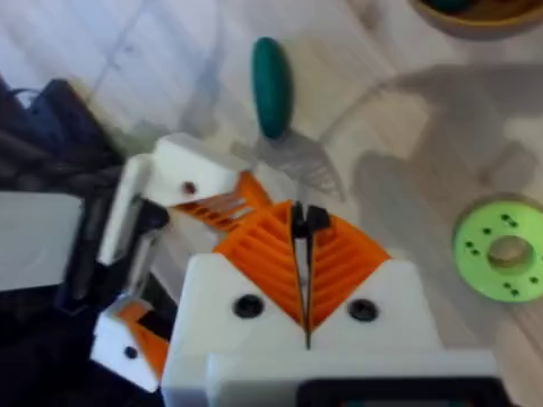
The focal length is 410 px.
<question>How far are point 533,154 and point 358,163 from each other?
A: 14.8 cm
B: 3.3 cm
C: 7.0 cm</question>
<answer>A</answer>
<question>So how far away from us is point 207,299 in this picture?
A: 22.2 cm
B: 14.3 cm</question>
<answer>B</answer>
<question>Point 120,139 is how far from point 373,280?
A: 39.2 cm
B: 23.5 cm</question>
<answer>A</answer>
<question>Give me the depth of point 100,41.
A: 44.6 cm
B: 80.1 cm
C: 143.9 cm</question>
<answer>A</answer>
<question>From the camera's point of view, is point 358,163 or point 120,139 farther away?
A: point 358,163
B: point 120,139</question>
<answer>B</answer>
